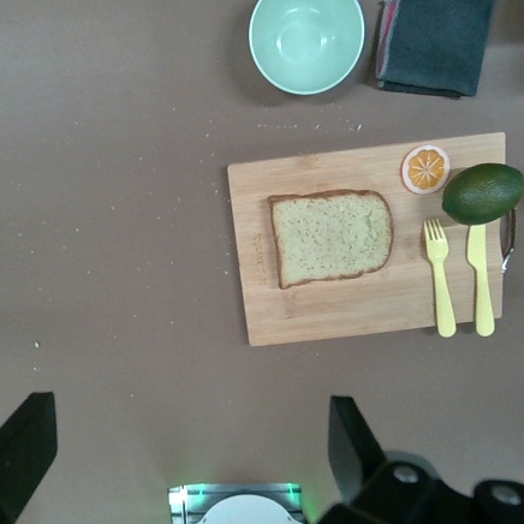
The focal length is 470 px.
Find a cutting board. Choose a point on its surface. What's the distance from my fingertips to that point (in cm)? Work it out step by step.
Where the fingertips would meet: pixel (196, 406), depth: about 16.4 cm
Cutting board: pixel (391, 298), depth: about 59.1 cm
Ahead = object depth - fingertip depth = 59.1 - 16.4 = 42.7 cm
Right of the fingertips: about 21.9 cm
Down from the fingertips: about 1.8 cm
Straight-line distance = sqrt(ahead^2 + right^2 + down^2) = sqrt(42.7^2 + 21.9^2 + 1.8^2) = 48.0 cm
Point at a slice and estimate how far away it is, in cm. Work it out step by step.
Position in the image: (333, 234)
Edges: (276, 243), (391, 228)
Apparent size = sqrt((391 - 276)^2 + (243 - 228)^2) = 116 px
Physical size: about 13.8 cm
Distance = focal length * physical size / apparent size = 470 * 13.8 / 116 = 55.9 cm
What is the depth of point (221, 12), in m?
0.53
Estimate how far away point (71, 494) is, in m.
0.69
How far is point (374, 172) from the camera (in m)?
0.55
